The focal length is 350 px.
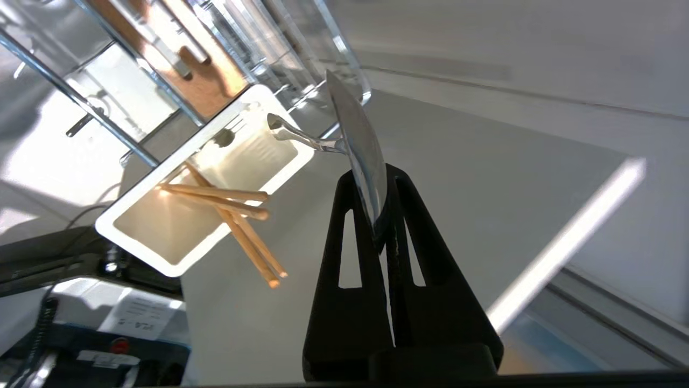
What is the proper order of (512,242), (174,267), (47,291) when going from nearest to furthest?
(512,242), (174,267), (47,291)

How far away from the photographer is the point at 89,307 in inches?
24.19

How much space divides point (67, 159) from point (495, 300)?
2.845 ft

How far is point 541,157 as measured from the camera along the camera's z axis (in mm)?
196

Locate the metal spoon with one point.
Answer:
(360,146)

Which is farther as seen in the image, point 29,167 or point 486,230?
point 29,167

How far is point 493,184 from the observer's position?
0.203 m

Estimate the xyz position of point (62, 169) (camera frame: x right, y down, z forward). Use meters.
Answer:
(-0.579, -0.064, 0.735)

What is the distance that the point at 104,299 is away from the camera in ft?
2.042

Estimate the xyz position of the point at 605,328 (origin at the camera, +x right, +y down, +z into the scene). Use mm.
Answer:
(375, 182, 486)

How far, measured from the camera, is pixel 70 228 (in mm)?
783

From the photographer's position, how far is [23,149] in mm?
694

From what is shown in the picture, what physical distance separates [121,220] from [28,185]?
67.1cm

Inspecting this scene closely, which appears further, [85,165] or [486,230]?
[85,165]

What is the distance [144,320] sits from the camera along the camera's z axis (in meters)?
0.670

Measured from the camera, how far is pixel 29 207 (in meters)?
0.739

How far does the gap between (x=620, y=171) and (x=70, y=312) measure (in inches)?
30.20

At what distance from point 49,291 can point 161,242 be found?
46.4 cm
